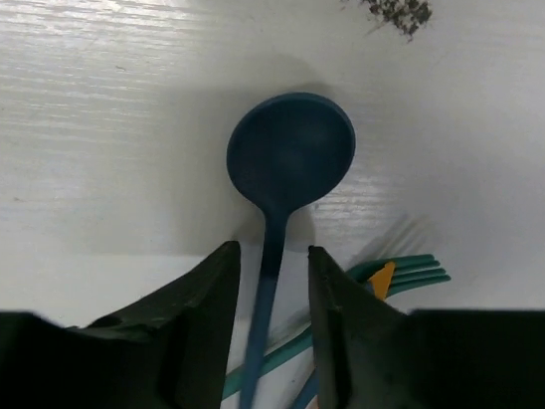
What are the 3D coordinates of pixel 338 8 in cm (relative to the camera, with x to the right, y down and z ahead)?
(2.0, -5.8, 11.6)

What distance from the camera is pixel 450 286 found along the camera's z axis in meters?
0.172

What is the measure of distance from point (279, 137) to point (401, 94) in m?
0.045

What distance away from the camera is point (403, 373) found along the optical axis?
3.0 centimetres

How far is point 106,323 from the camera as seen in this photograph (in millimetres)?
73

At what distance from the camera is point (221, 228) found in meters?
0.147

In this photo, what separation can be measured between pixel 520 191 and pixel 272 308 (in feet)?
0.368

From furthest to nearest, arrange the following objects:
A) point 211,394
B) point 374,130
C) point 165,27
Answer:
point 374,130 > point 165,27 > point 211,394

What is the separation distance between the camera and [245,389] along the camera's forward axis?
18.5cm

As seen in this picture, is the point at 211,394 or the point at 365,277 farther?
the point at 365,277

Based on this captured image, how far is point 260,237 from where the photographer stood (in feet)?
0.493

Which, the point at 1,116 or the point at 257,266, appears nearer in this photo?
the point at 1,116

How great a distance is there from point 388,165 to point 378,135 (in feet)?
0.041

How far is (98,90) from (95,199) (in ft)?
0.124

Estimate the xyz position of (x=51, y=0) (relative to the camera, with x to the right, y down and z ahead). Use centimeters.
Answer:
(-6.1, -5.6, 10.9)

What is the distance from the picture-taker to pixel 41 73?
0.117m

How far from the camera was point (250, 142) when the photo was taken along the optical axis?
12.0 cm

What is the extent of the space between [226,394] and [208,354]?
11.2cm

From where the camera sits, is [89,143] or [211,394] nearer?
[211,394]

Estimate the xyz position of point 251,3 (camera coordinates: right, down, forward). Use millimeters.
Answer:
(-6, -58, 113)

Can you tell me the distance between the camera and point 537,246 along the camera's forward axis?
16.6 cm

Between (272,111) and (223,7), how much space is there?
1.29 inches

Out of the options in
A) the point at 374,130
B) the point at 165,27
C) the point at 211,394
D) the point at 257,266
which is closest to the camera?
the point at 211,394
